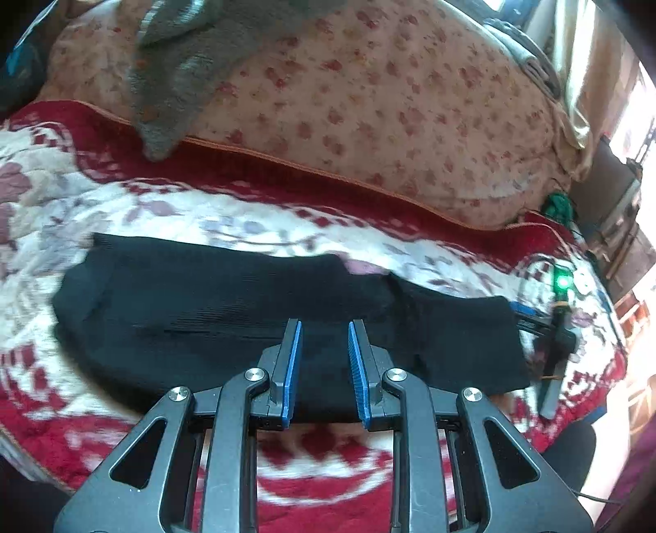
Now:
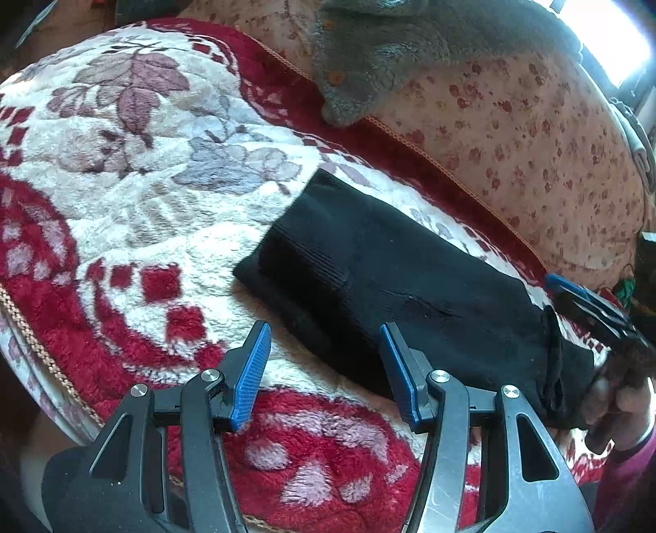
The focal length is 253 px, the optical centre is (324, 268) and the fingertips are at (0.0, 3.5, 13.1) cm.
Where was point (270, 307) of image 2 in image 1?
[69, 356]
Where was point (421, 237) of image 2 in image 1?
[174, 257]
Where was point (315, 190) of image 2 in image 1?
[91, 254]
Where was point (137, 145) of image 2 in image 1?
[7, 252]
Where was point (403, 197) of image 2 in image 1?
[202, 211]
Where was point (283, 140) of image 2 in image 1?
[107, 198]
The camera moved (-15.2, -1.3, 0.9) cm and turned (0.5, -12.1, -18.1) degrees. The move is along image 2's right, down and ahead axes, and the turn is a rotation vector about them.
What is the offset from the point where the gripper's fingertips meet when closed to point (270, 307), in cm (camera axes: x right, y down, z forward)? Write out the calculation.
Match in image 1: (69, 356)
Lens distortion: too large to triangulate
Depth ≈ 14.0 cm
Right of the camera = (x - centre x) * depth / focal length = (270 - 324) * 14.0 / 253 = -3.0 cm
Down from the camera = (y - centre y) * depth / focal length = (307 - 268) * 14.0 / 253 = 2.2 cm
Offset = (right, down, depth) - fingertips = (-3.0, 2.2, 14.0) - (0.0, 3.5, 13.1) = (-3.0, -1.3, 0.9) cm
Between the fingers? maybe
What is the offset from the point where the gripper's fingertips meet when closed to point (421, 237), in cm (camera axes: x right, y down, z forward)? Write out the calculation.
Match in image 1: (174, 257)
Lens distortion: too large to triangulate
Depth ≈ 18.4 cm
Right of the camera ≈ 7.5 cm
Down from the camera ≈ -2.4 cm
Offset = (right, down, depth) - fingertips = (7.5, -2.4, 18.4) - (0.0, 3.5, 13.1) = (7.5, -5.9, 5.3) cm
Between the fingers? no
